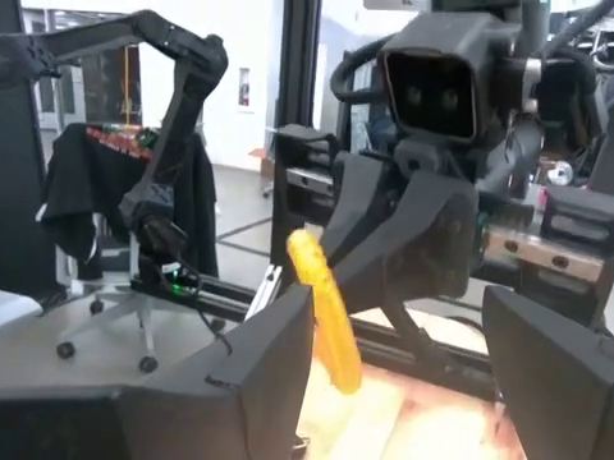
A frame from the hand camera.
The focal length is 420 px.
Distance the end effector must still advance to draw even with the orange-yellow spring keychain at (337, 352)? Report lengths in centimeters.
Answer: 1.0
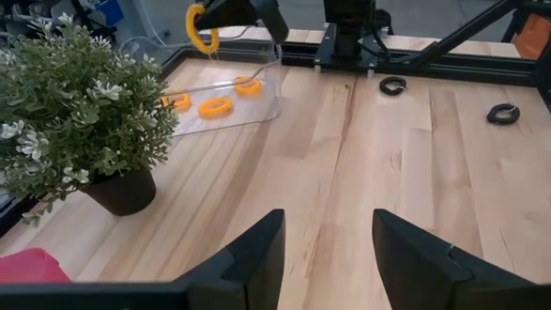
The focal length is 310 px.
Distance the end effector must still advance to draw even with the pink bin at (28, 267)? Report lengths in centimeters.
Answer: 14.7
